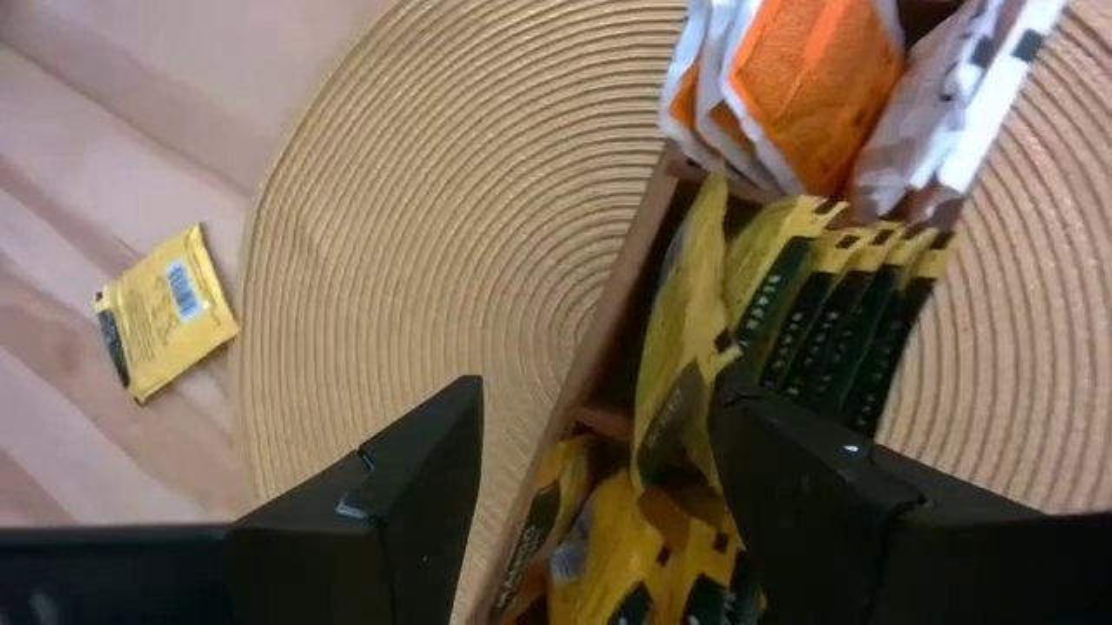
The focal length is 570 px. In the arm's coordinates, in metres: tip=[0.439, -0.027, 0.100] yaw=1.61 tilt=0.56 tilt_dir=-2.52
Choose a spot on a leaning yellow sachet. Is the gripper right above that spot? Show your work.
Leaning yellow sachet: pixel (678, 355)
Where the gripper would land: (640, 395)
Error right in the image ≈ 0.011 m
Error up in the image ≈ 0.010 m
Image right, in the arm's axes = (cos(yaw), sin(yaw)) = (cos(1.61), sin(1.61)) = (-0.039, 0.999)
Image up, in the arm's axes = (-sin(yaw), cos(yaw)) = (-0.999, -0.039)
Move = error right × image right + error up × image up = 0.011 × (-0.039, 0.999) + 0.010 × (-0.999, -0.039) = (-0.010, 0.011) m
Target = tip + move = (0.439, -0.027) + (-0.010, 0.011) = (0.429, -0.016) m
Distance to move = √((-0.010)² + 0.011²) = 0.015 m
Lined up (within 0.02 m)? 0.015 < 0.02, so yes
